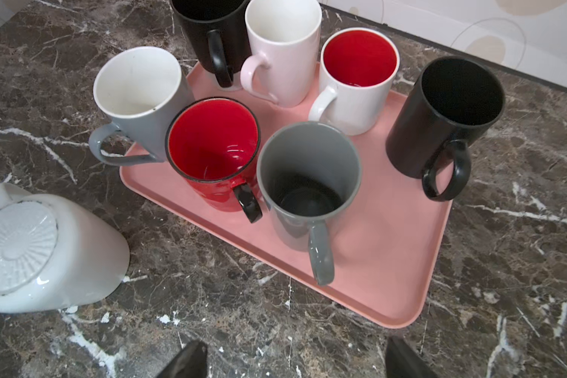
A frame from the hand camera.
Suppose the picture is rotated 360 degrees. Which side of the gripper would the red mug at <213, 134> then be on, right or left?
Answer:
Left.
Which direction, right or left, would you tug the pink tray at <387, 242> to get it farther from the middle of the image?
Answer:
Right.
